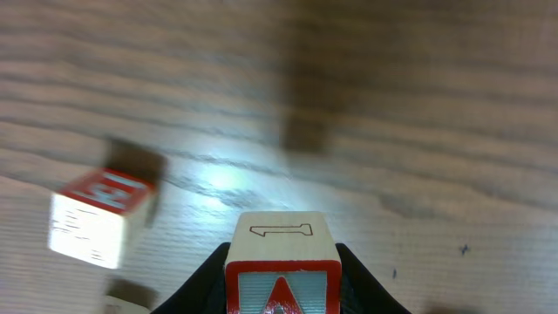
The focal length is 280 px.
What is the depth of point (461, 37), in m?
0.11
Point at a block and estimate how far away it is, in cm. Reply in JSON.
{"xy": [283, 261], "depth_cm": 7.3}
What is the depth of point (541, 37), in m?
0.11
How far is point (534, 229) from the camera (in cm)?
14.1
